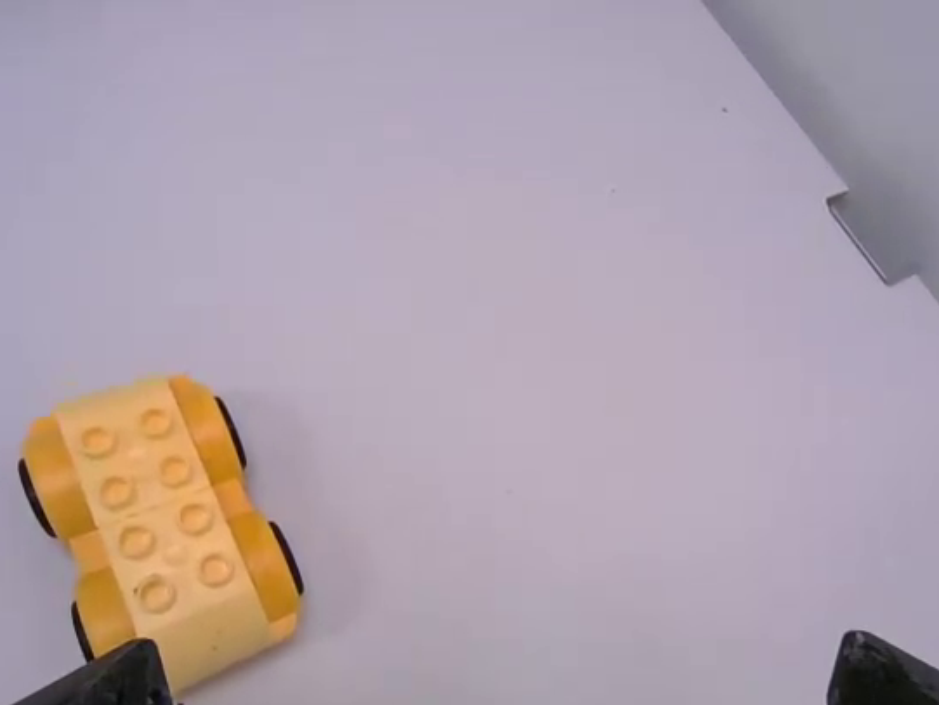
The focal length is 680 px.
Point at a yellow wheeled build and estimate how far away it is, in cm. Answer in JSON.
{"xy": [134, 469], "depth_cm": 19.1}
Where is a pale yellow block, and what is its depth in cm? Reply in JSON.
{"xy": [125, 434], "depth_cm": 19.3}
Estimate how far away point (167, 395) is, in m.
0.20
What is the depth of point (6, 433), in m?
0.22
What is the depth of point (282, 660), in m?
0.22
